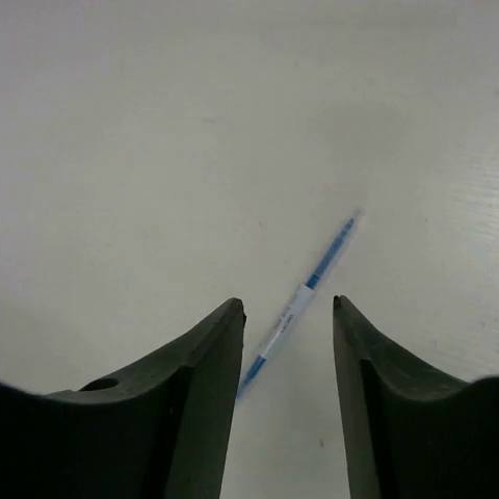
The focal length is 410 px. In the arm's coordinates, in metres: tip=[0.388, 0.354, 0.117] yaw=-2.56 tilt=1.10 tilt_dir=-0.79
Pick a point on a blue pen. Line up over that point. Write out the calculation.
Blue pen: pixel (306, 291)
Where the gripper would land: (348, 313)
Gap right in the image ≈ -0.024 m
Gap up in the image ≈ 0.012 m
Image right, in the arm's axes = (cos(yaw), sin(yaw)) = (cos(-2.56), sin(-2.56)) = (-0.836, -0.549)
Image up, in the arm's axes = (-sin(yaw), cos(yaw)) = (0.549, -0.836)
Move = gap right × image right + gap up × image up = -0.024 × (-0.836, -0.549) + 0.012 × (0.549, -0.836) = (0.027, 0.003) m
Goal = tip + move = (0.388, 0.354) + (0.027, 0.003) = (0.415, 0.357) m
Distance to move = √(0.027² + 0.003²) = 0.027 m
Lined up to begin with (within 0.02 m)? 0.027 ≥ 0.02, so no
